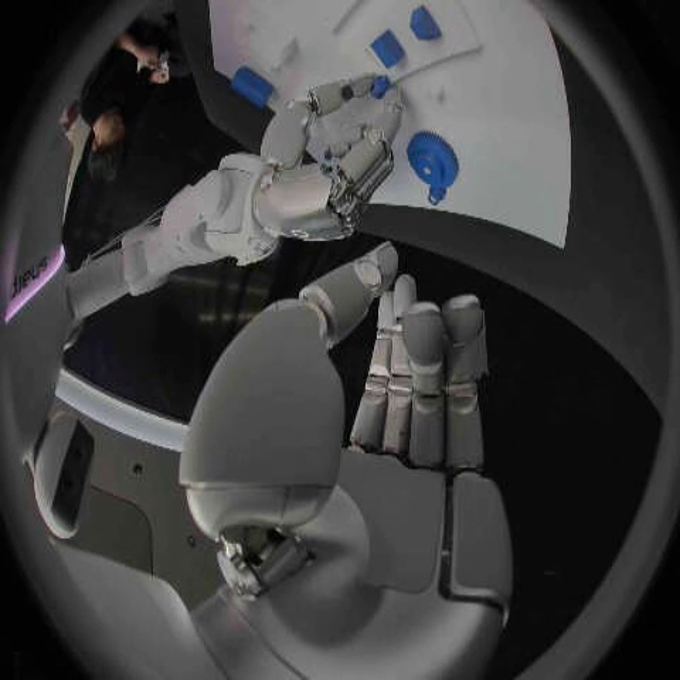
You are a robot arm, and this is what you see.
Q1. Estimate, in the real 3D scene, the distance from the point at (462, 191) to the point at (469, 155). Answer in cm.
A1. 5.2 cm

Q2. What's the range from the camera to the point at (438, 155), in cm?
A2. 14.4 cm

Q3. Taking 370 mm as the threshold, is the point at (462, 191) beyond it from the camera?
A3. no

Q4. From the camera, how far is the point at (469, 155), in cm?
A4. 12.9 cm

